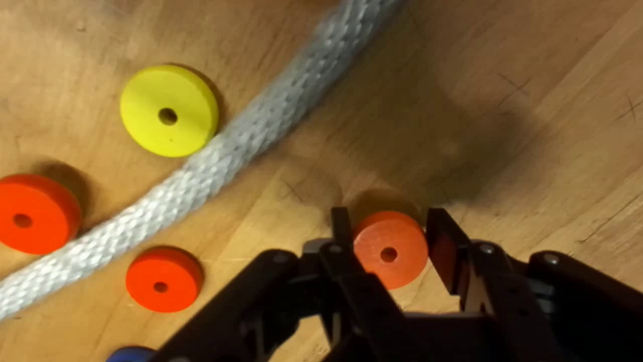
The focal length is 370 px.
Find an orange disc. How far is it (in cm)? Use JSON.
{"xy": [371, 249], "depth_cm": 16.6}
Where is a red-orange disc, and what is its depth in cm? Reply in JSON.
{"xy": [38, 234], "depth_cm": 15.8}
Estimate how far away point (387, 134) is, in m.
0.162
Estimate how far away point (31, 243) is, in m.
0.160
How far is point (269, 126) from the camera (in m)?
0.146
